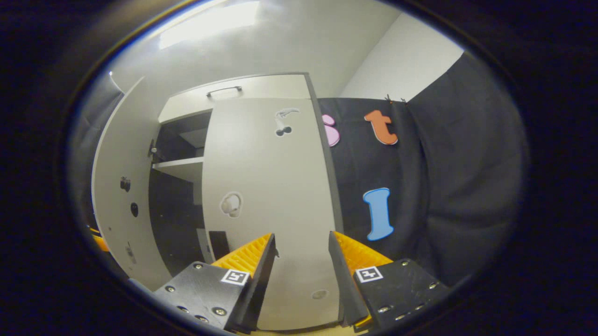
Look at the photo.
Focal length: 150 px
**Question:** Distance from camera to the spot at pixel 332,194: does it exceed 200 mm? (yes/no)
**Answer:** yes

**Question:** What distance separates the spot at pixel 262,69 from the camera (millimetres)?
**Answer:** 1371 mm

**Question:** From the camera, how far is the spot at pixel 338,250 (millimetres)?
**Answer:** 108 mm

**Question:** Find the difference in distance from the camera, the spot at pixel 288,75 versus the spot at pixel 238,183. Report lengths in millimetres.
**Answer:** 141 mm

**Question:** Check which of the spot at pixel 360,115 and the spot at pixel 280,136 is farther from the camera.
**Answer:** the spot at pixel 360,115

